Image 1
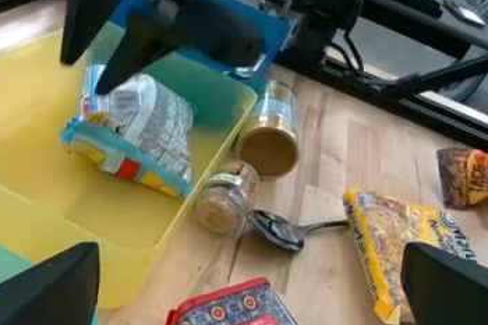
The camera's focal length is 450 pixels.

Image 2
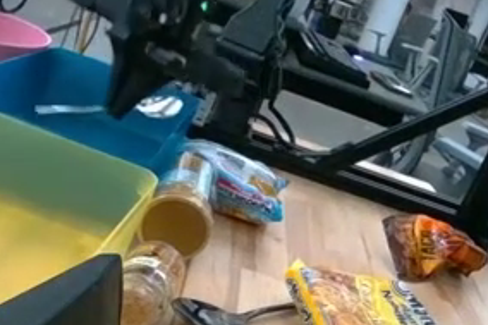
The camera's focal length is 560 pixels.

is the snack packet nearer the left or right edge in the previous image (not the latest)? left
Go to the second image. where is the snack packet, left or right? right
